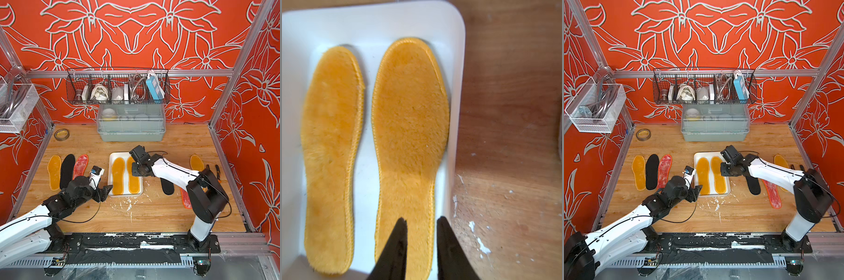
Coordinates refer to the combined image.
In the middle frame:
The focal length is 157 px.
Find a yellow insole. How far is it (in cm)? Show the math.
Location: (411, 121)
Opposite edges: (377, 158), (441, 158)
Size in the image = 441 - 377 = 64 px
Actual size ≈ 6.6 cm
Distance = focal length · actual size / size in the image = 157 · 6.6 / 64 = 16.2 cm
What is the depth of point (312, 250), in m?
0.18
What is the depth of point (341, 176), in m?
0.17
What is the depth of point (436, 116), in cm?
15.1
